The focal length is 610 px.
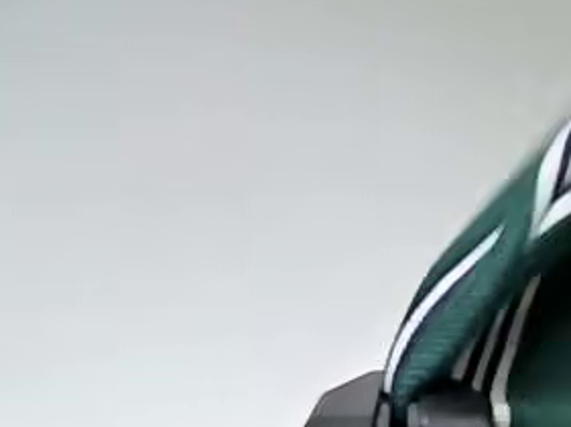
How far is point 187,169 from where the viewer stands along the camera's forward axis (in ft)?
2.514

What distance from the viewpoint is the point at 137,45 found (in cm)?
83.0

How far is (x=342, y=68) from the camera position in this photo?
0.857 metres

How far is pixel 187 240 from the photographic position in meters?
0.727

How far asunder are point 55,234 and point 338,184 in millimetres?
322

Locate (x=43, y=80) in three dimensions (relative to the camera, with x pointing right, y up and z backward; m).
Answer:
(-0.268, 0.144, -0.792)

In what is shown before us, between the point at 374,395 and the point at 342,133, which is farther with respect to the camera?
the point at 342,133

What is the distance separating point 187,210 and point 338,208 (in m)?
0.177

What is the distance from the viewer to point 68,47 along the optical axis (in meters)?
0.816

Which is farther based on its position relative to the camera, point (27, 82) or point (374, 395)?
point (27, 82)

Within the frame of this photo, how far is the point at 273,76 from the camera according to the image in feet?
2.750

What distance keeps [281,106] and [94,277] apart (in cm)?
31.0

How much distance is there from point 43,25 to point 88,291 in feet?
1.103

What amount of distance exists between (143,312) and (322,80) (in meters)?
0.379

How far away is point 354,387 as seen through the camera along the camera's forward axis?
0.261ft

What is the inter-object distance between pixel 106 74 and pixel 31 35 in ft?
0.302

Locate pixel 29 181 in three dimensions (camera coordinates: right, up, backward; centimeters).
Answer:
(-27.0, 2.8, -73.5)

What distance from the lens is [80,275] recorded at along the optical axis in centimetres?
69.1

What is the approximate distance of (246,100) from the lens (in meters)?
0.818

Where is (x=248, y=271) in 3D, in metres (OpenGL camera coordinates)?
(-0.041, -0.067, -0.720)
